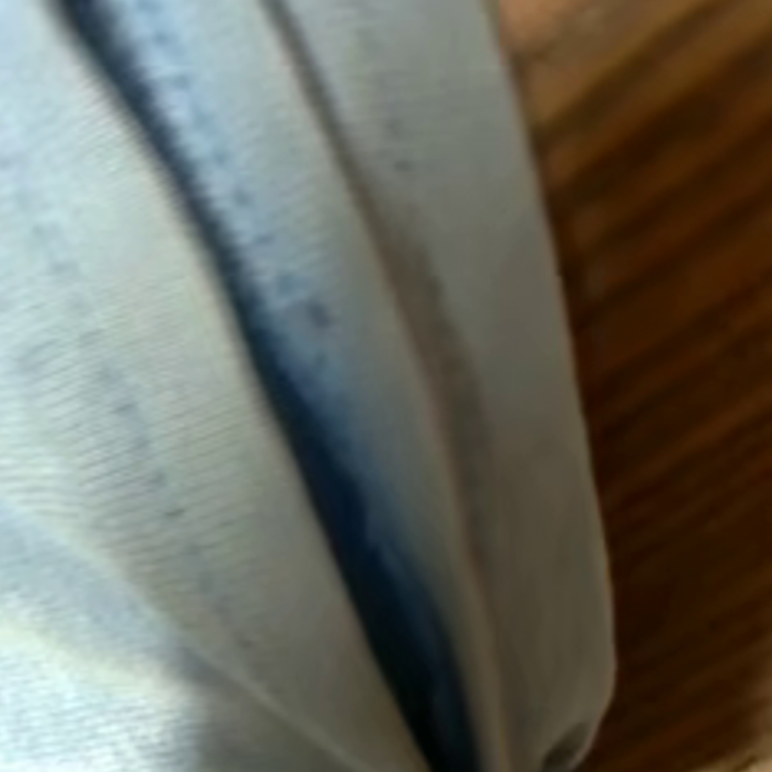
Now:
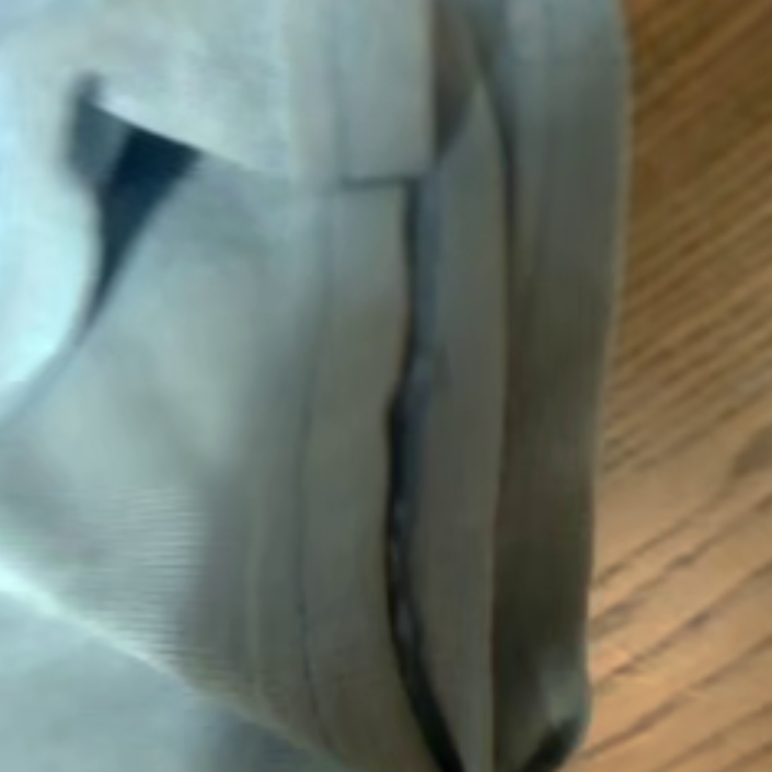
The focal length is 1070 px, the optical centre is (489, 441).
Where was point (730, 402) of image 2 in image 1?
out of view
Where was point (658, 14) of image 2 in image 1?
out of view
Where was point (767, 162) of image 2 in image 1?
out of view
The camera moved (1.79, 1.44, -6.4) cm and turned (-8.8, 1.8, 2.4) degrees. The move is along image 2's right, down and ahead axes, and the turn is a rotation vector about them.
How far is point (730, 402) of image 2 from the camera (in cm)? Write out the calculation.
In image 1: out of view, so can't triangulate
Depth ≈ 15.8 cm
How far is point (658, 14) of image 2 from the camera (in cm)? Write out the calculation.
In image 1: out of view, so can't triangulate
Depth ≈ 13.4 cm
